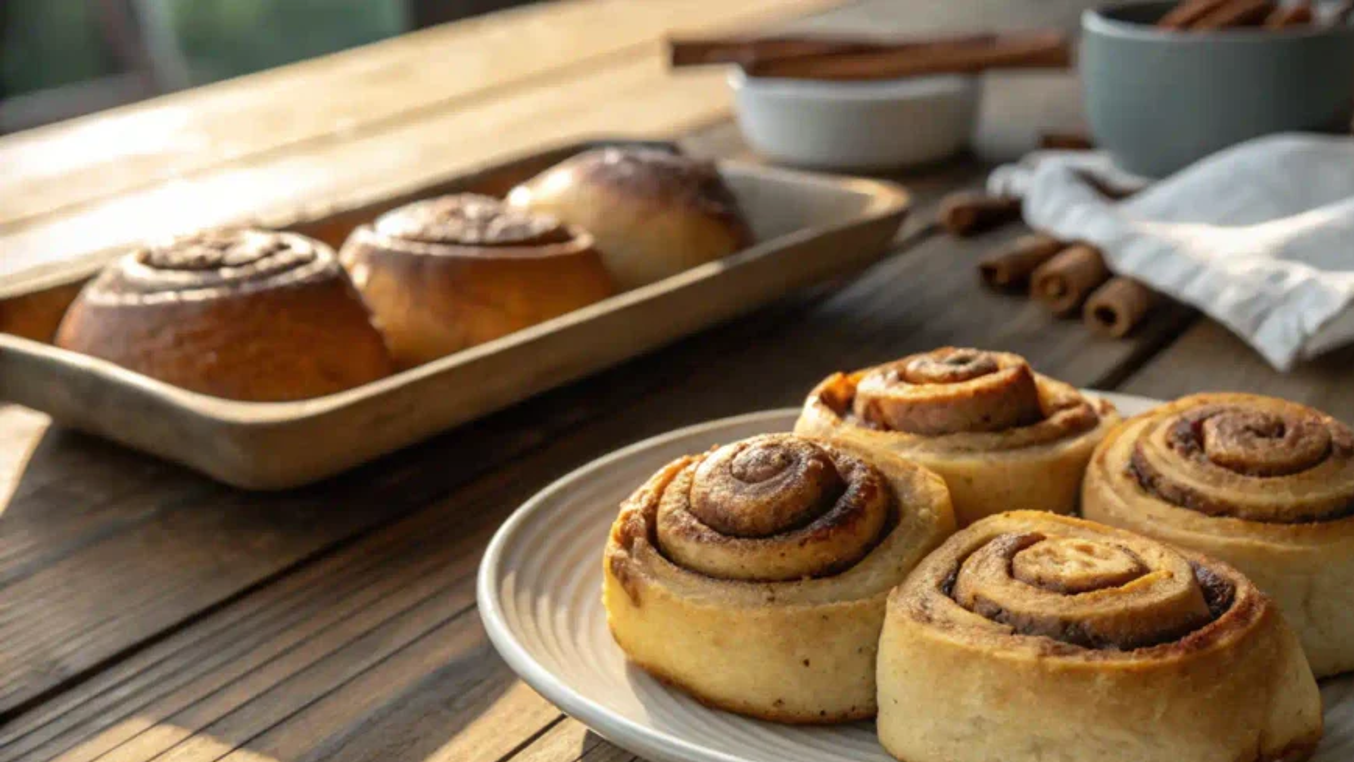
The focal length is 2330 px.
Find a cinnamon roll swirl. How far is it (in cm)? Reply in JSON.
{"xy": [1086, 667], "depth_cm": 45.7}
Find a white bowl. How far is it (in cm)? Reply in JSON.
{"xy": [857, 122], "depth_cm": 100.5}
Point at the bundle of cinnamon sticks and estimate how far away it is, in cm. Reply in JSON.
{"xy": [873, 53], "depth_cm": 103.7}
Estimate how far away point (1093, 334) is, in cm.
81.2
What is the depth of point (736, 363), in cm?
78.1
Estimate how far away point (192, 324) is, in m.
0.661
